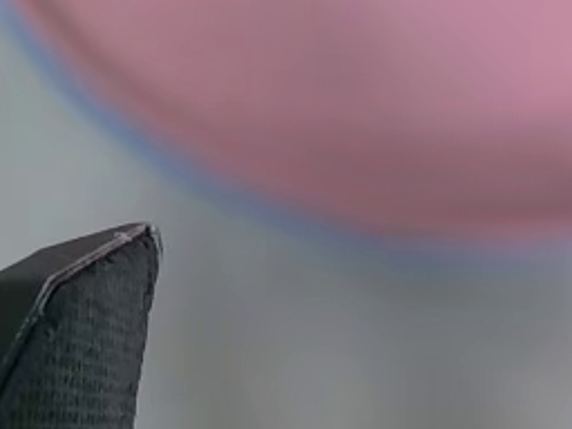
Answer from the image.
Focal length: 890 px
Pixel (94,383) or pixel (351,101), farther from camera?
Pixel (351,101).
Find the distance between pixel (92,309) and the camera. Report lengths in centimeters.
8.3 centimetres.
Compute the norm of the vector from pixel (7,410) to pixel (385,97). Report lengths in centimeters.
15.1 centimetres.
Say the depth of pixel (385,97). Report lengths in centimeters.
20.5 centimetres.
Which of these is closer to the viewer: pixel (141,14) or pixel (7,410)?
Pixel (7,410).
